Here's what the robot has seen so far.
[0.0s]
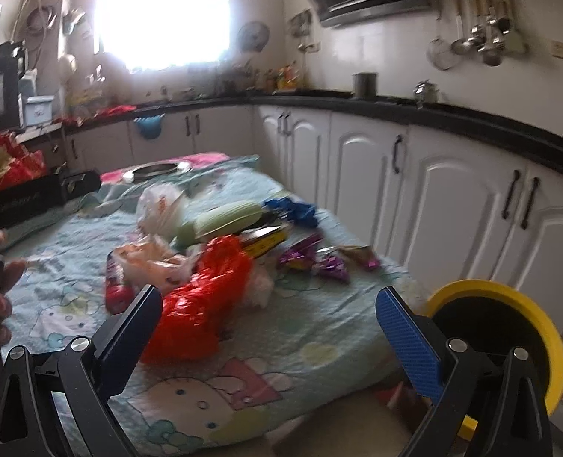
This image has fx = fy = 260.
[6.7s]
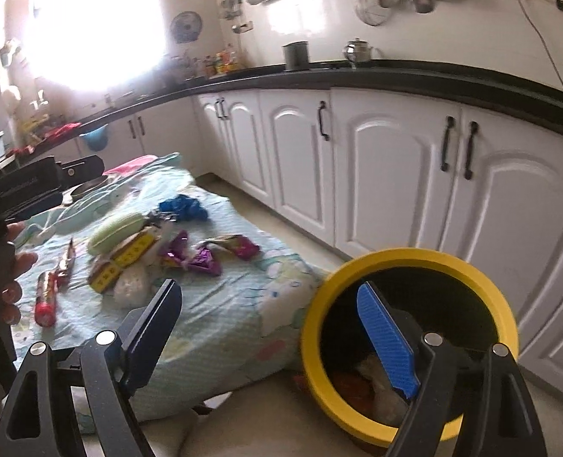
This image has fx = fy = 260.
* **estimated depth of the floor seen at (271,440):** 19.0 centimetres
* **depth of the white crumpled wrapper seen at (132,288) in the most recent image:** 24.4 centimetres
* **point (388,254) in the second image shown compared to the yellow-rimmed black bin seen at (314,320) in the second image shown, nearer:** the yellow-rimmed black bin seen at (314,320) in the second image shown
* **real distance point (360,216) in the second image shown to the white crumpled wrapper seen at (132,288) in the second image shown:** 71.8 centimetres
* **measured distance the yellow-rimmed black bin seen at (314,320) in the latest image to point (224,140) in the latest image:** 134.2 centimetres
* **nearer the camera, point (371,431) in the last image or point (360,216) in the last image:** point (371,431) in the last image
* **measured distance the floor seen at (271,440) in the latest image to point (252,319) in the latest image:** 12.7 centimetres
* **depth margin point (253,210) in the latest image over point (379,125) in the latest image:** 86.1 centimetres
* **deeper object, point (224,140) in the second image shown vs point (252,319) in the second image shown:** point (224,140) in the second image shown
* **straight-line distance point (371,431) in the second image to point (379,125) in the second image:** 64.5 centimetres
